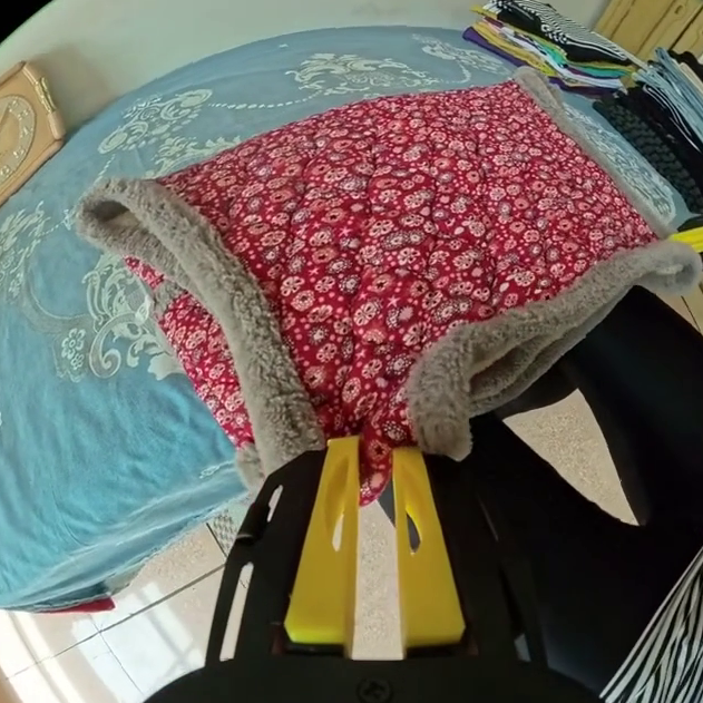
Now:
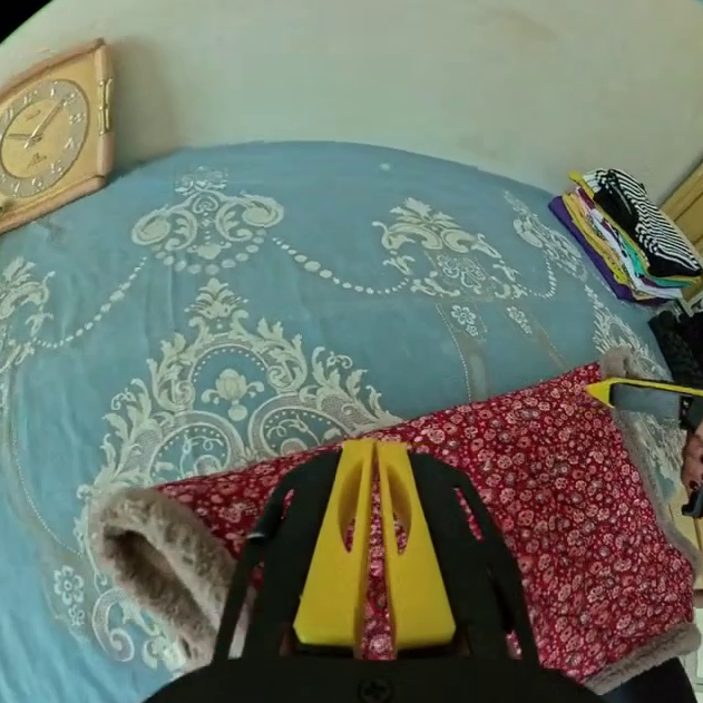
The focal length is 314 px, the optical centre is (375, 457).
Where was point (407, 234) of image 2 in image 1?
[316, 71]
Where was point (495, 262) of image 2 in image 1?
[403, 69]
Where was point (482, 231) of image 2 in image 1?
[389, 56]
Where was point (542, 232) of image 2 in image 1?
[455, 51]
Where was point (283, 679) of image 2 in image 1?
on the gripper
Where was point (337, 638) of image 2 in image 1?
on the gripper
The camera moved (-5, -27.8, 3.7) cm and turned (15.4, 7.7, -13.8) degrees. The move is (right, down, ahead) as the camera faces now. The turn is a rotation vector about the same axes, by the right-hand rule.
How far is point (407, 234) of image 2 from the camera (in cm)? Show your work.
Same point in image 1: (316, 71)
Lens distortion: too large to triangulate
Depth ~ 45.2 cm
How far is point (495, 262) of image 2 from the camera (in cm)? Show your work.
Same point in image 1: (403, 69)
Lens distortion: too large to triangulate
Depth ~ 49.6 cm
